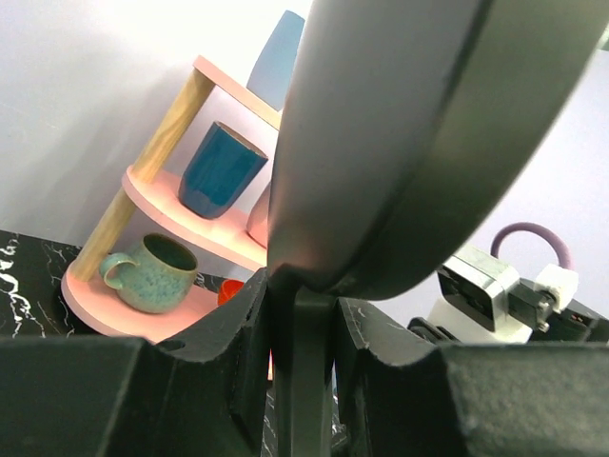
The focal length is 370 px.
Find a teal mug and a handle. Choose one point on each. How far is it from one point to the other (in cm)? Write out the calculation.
Teal mug: pixel (155, 273), depth: about 49.0 cm
Handle: pixel (112, 261), depth: about 46.1 cm
Difference across the image: about 4.6 cm
Depth difference = 49.0 - 46.1 = 2.9 cm
Straight-line distance = sqrt(difference across the image^2 + depth difference^2) = sqrt(4.6^2 + 2.9^2) = 5.4 cm
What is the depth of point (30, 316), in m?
0.432
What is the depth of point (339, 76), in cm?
8.1
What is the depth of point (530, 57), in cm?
4.8
